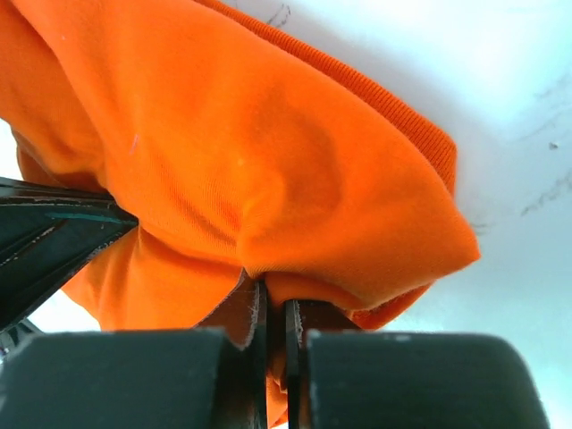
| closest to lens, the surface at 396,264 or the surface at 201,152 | the surface at 396,264 |
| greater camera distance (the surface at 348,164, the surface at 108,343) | the surface at 348,164 |
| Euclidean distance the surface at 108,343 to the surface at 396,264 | 3 in |
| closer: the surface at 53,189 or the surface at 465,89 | the surface at 465,89 |
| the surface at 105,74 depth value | 5 in |
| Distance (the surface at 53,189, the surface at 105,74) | 3 in |
